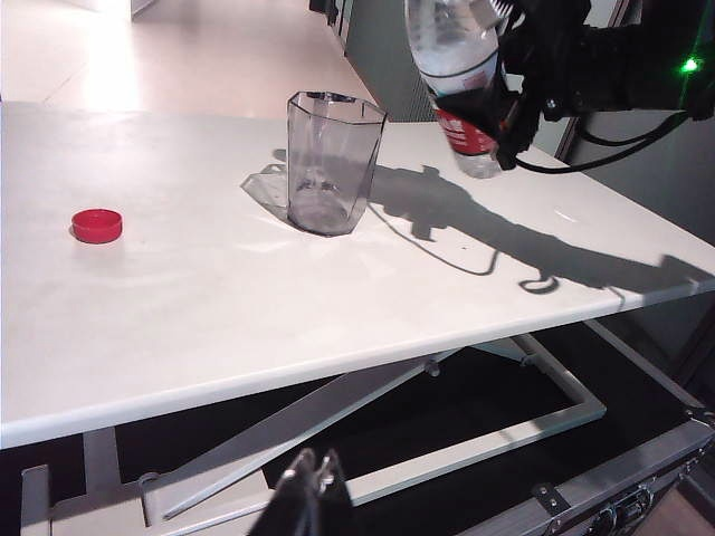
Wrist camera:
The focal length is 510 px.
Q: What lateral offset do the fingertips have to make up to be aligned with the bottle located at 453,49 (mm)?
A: right 69 mm
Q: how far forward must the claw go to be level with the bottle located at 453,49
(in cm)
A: 34.1 cm
